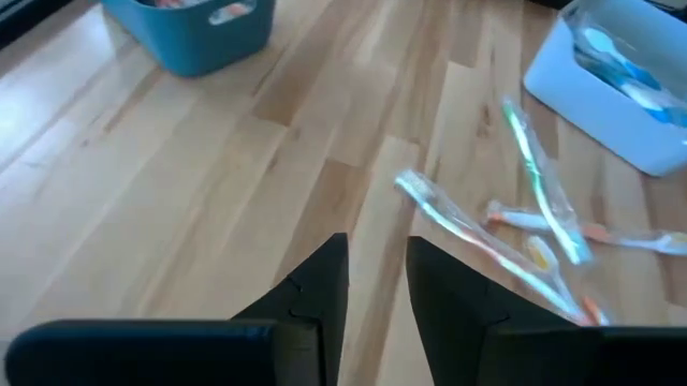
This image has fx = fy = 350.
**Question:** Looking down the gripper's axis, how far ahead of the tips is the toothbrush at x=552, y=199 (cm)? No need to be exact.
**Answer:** roughly 20 centimetres

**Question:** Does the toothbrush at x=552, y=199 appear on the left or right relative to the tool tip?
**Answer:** right

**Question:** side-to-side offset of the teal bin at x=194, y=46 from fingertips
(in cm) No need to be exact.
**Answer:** left 14 centimetres

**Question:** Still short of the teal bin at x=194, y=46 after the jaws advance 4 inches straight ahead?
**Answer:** yes

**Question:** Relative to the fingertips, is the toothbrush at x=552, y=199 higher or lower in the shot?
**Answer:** higher

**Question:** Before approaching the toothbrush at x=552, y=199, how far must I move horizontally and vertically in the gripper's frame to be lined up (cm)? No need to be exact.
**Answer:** right 18 centimetres, down 6 centimetres

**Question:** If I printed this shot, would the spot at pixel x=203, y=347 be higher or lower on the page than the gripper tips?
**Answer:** lower

